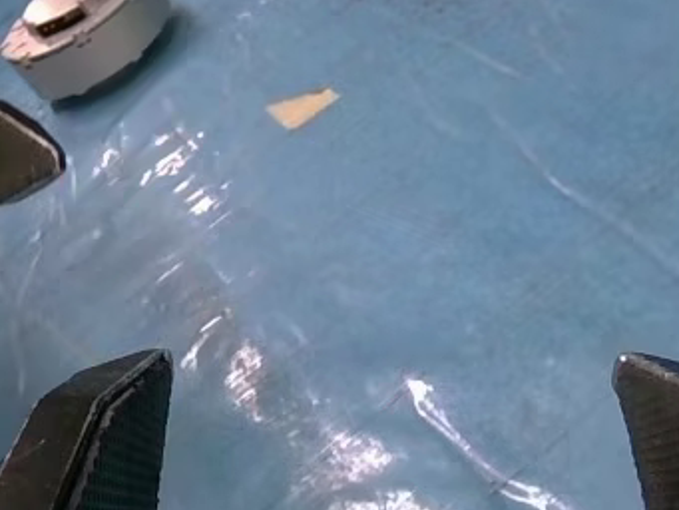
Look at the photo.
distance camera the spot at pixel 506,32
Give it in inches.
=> 11.9 in
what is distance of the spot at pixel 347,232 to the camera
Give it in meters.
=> 0.263 m
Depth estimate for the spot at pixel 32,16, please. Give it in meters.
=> 0.409 m
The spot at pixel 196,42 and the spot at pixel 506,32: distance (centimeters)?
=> 17.7 cm
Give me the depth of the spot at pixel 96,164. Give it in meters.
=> 0.371 m
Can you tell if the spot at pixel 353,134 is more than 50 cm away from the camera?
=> no
